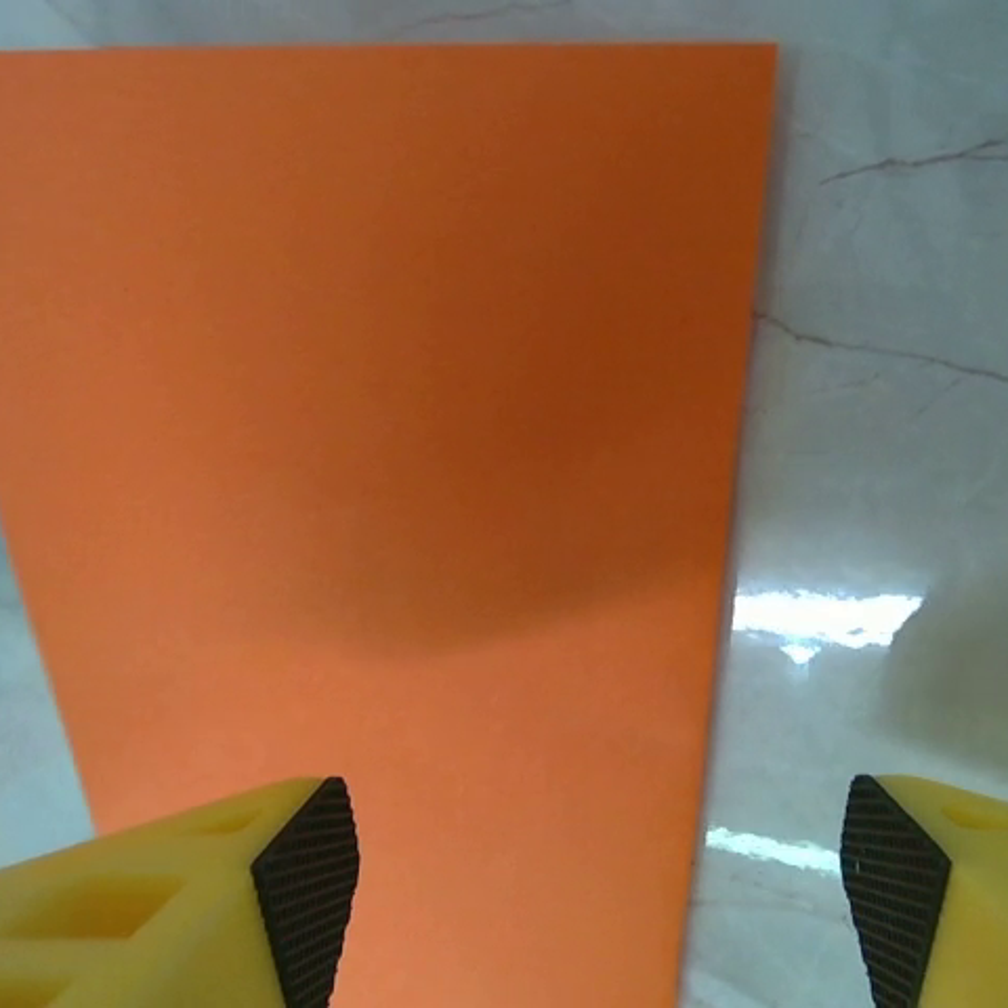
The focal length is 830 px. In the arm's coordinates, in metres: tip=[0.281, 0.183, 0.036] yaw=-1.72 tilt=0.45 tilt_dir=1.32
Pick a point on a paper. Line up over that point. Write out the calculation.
Paper: at (364, 379)
Going straight down, the gripper lands at: (673, 698)
Error right in the image ~ -0.043 m
Error up in the image ~ 0.042 m
Image right, in the arm's axes = (cos(yaw), sin(yaw)) = (cos(-1.72), sin(-1.72)) = (-0.149, -0.989)
Image up, in the arm's axes = (-sin(yaw), cos(yaw)) = (0.989, -0.149)
Move = error right * image right + error up * image up = -0.043 * (-0.149, -0.989) + 0.042 * (0.989, -0.149) = (0.048, 0.036) m
Target = tip + move = (0.281, 0.183) + (0.048, 0.036) = (0.329, 0.219) m
Length of the move = sqrt(0.048**2 + 0.036**2) = 0.060 m
Lined up already (within 0.02 m)? 0.060 >= 0.02, so no
